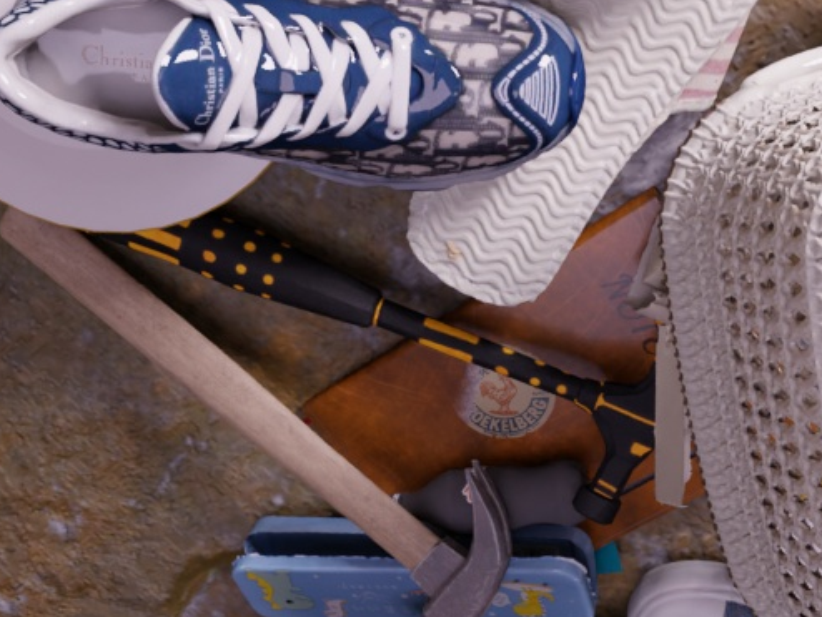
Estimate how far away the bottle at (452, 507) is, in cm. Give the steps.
Opposite edges: (399, 498), (583, 482)
Real size ≈ 10.1 cm
Apparent size = √((583 − 399)² + (498 − 482)²) = 185 px
Focal length ≈ 1530 px
Depth = focal length × real size ÷ apparent size = 1530 × 10.1 ÷ 185 = 83.5 cm
